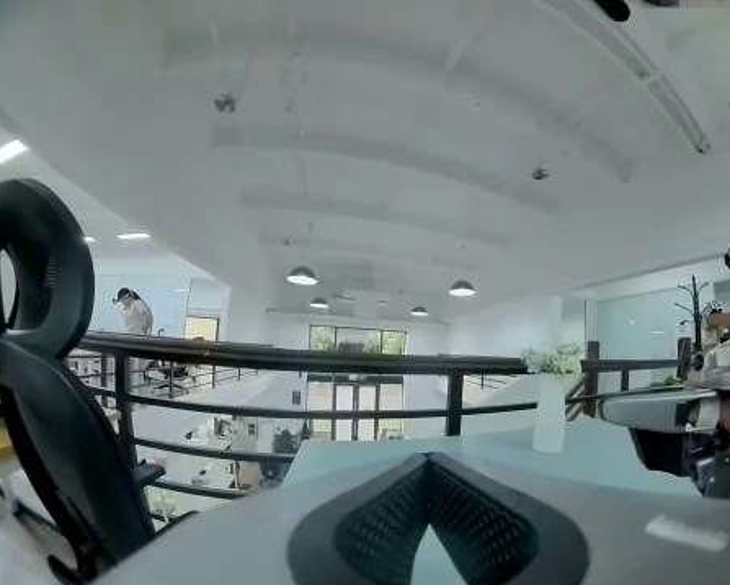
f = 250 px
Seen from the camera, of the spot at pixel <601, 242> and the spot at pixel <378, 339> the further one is the spot at pixel <378, 339>.
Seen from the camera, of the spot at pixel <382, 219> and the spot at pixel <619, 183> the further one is the spot at pixel <382, 219>.
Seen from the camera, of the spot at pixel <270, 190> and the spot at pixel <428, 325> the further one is the spot at pixel <428, 325>.
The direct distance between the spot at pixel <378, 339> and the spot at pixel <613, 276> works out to 5.21 metres.
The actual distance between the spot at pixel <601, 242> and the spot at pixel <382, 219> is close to 3.68 metres.
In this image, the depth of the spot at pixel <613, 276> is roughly 2.35 metres.
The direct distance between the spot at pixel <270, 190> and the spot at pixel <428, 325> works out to 4.69 metres.
